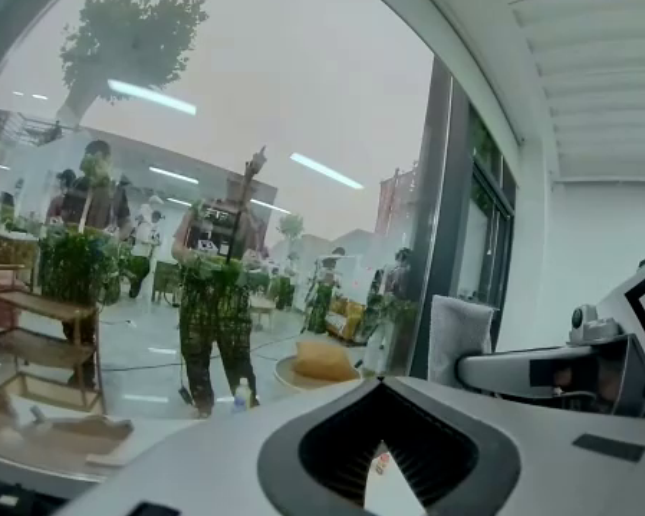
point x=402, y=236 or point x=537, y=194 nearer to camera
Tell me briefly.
Point x=402, y=236 is closer to the camera.

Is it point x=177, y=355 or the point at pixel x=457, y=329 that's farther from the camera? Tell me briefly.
That would be point x=177, y=355.

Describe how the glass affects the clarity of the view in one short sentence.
Reflections of people and ceiling lights overlap the view through the glass, making it hard to read.

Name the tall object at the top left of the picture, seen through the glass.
a leafy tree

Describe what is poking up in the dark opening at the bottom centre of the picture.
a white pointed piece with red markings

